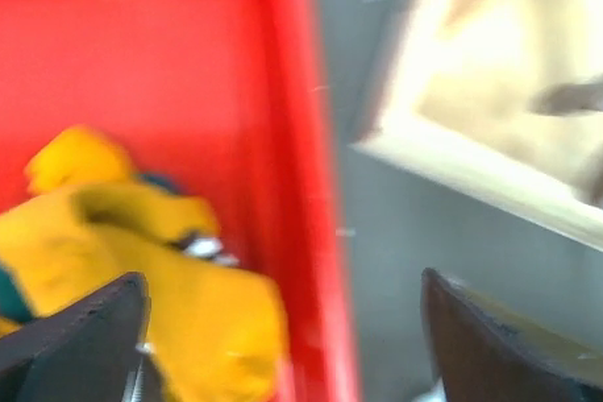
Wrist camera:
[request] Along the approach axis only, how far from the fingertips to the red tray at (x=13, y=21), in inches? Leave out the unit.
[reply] 9.3
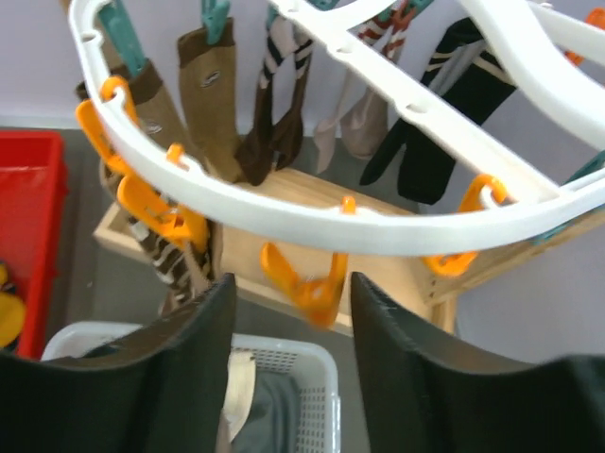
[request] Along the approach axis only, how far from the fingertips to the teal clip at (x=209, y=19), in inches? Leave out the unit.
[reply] 11.5
